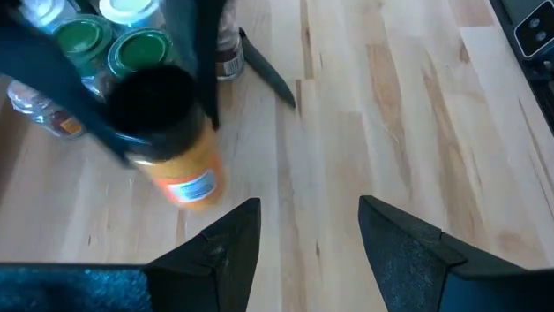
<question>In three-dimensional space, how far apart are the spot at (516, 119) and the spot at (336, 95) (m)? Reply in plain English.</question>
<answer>The vector from the spot at (516, 119) to the spot at (336, 95) has a length of 0.184 m.</answer>
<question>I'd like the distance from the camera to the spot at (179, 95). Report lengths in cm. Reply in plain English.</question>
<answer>In this image, the depth of the spot at (179, 95) is roughly 13.6 cm.</answer>
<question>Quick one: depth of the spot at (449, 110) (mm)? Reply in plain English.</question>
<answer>The camera is separated from the spot at (449, 110) by 289 mm.</answer>
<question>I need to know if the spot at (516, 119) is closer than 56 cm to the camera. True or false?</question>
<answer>True.</answer>
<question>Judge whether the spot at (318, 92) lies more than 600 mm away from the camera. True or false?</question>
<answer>False.</answer>
